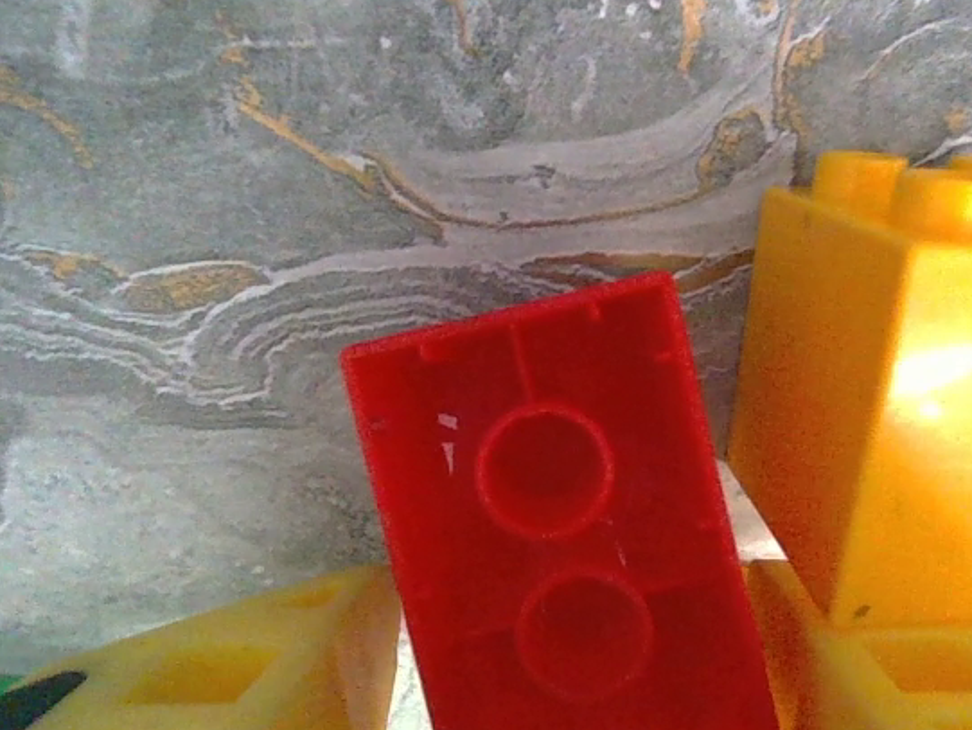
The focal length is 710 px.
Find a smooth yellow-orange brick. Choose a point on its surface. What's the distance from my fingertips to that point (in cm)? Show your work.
Where the fingertips would meet: pixel (568, 602), depth ~ 9.3 cm
Smooth yellow-orange brick: pixel (927, 443), depth ~ 6.1 cm
Forward = object depth - fingertip depth = 6.1 - 9.3 = -3.2 cm
Right of the fingertips ~ 3.1 cm
Down from the fingertips ~ -2.6 cm
Straight-line distance = sqrt(forward**2 + right**2 + down**2) = sqrt((-3.2)**2 + 3.1**2 + (-2.6)**2) = 5.2 cm
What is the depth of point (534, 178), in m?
0.08
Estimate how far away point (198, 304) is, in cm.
8.2
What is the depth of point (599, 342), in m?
0.07
